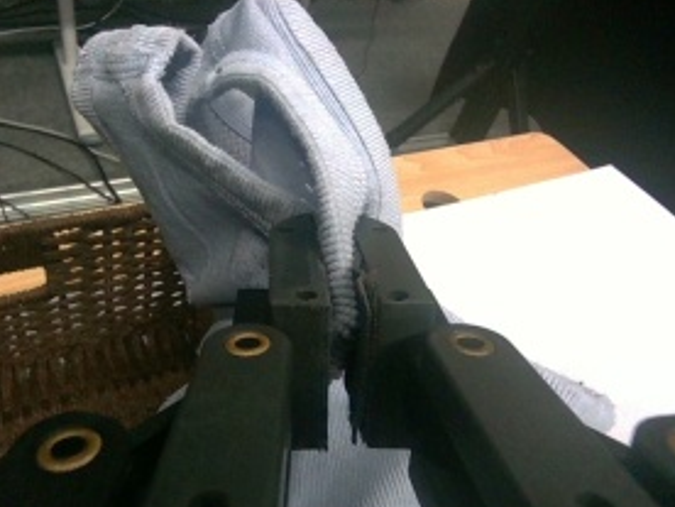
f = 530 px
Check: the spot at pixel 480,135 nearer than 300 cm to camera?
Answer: Yes
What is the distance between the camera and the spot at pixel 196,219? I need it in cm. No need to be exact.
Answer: 13 cm
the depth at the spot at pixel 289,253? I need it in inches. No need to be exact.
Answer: 4 in
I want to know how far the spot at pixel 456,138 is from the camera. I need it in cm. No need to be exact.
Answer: 177 cm
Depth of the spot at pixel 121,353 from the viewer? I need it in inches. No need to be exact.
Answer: 13 in
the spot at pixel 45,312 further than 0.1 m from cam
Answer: Yes
